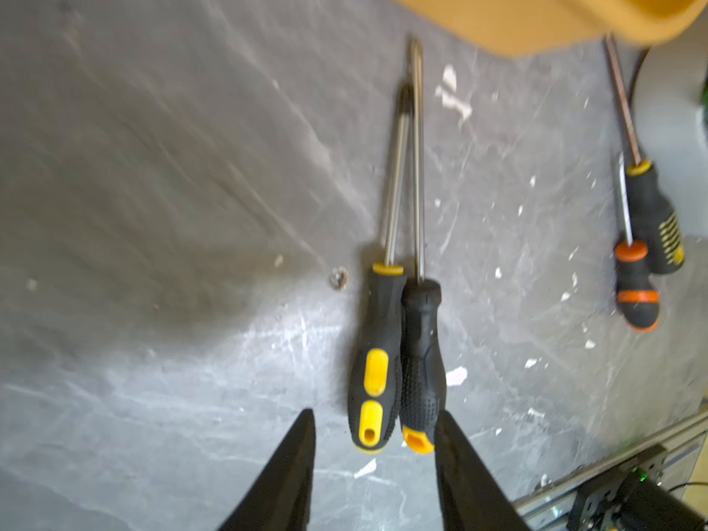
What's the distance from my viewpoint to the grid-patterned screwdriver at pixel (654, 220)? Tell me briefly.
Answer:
Looks like 21.1 cm.
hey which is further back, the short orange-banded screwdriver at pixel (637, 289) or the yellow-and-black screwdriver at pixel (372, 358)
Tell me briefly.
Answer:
Probably the short orange-banded screwdriver.
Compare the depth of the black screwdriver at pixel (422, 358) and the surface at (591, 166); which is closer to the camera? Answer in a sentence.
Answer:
That would be the black screwdriver at pixel (422, 358).
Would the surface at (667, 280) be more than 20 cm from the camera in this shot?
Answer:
Yep
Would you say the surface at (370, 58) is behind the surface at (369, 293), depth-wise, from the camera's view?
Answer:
Nope
